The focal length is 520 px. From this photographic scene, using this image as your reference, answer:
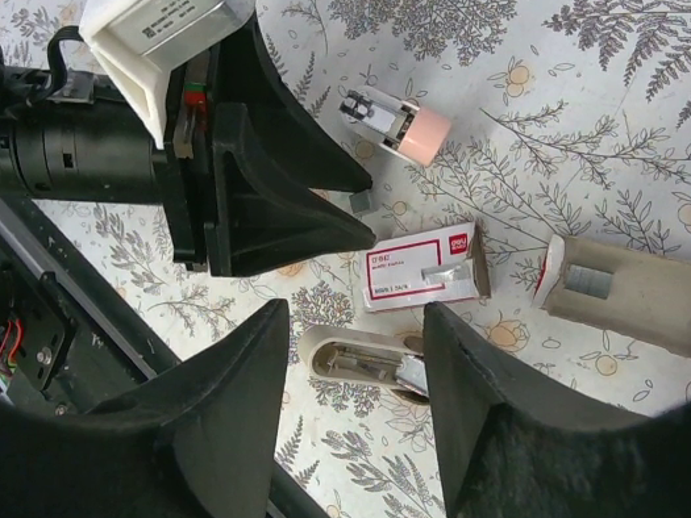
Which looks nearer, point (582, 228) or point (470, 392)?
point (470, 392)

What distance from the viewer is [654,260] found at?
22.6 cm

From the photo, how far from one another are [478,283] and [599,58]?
123mm

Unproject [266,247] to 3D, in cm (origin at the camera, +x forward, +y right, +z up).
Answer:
(26.8, -4.1, 0.6)

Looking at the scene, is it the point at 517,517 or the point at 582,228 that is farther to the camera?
the point at 582,228

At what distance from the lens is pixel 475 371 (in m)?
0.090

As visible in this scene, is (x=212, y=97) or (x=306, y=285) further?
(x=306, y=285)

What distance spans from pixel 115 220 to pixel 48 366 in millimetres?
142

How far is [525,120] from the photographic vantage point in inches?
10.17

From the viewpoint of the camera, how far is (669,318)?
22.2cm

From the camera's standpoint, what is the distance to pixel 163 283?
389 millimetres

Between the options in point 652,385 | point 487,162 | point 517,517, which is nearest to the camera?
point 517,517

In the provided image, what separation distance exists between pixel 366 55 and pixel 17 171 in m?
0.196

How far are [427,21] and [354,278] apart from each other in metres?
0.153

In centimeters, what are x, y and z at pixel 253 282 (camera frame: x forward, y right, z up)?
(34.5, -6.1, -1.5)

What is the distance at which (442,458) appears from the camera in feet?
0.379

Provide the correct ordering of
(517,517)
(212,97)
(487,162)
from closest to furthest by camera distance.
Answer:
(517,517)
(212,97)
(487,162)

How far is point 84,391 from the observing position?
1.403 feet

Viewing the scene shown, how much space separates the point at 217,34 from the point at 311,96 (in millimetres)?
177

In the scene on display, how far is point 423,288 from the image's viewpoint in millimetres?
266

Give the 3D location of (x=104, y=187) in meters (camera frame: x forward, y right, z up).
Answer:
(0.218, -0.102, 0.030)

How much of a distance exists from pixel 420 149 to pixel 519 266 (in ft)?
0.265

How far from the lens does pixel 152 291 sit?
0.394 m
